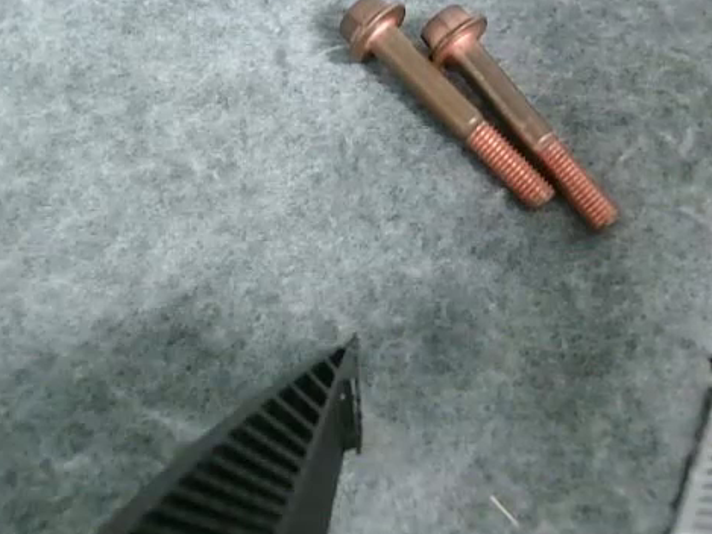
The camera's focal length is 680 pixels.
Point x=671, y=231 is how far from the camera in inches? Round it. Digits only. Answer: 7
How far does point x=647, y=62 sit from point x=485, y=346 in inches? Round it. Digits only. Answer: 4
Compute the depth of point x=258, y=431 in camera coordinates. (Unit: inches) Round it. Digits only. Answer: 4
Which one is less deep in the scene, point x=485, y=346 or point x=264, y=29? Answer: point x=485, y=346
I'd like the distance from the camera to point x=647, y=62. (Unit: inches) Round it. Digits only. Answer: 8
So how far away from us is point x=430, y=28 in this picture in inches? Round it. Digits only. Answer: 8
